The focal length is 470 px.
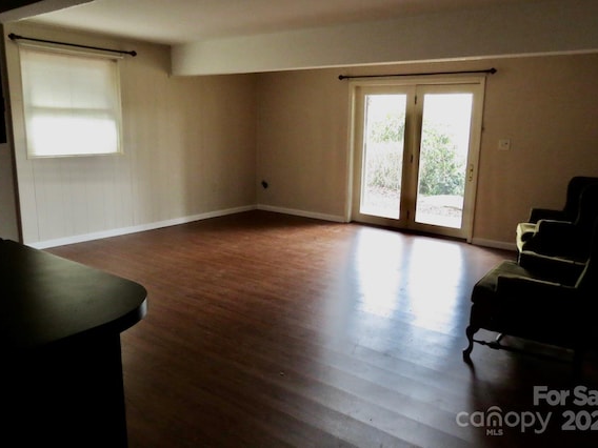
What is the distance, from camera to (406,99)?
6259mm

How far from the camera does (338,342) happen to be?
3184 mm

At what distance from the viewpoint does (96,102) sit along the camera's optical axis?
18.5ft

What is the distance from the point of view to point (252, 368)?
2824 millimetres

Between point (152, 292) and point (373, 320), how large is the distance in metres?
1.88

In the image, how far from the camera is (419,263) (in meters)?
5.00

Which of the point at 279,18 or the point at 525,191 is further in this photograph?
the point at 525,191

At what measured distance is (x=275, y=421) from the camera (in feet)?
7.61

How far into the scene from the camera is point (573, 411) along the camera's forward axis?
247 centimetres

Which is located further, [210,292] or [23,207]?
[23,207]

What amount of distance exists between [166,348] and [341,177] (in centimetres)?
450

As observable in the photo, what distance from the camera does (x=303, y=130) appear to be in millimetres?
7316

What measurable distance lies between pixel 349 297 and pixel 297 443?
1948 mm

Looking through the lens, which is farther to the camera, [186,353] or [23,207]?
[23,207]

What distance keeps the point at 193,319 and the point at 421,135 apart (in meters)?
4.07

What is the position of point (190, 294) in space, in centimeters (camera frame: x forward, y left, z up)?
(402, 92, -60)

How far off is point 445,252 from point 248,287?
246 cm

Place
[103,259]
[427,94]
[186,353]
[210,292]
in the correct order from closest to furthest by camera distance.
1. [186,353]
2. [210,292]
3. [103,259]
4. [427,94]

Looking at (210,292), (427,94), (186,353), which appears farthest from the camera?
(427,94)

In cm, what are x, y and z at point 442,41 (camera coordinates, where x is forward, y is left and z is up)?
(415, -126, 160)

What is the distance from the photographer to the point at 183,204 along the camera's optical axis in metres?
6.94

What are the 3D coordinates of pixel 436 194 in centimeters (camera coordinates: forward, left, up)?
(625, -182, 40)

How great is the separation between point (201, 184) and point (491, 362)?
5.17 metres
